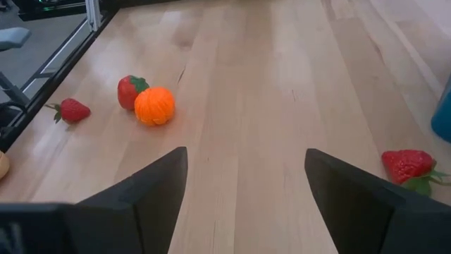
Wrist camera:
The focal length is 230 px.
Taken left-right from the claw, the strawberry seen at (x=72, y=111) is located 22.8 cm left.
The range from the camera to the strawberry seen at (x=72, y=111) is 32.4 cm.
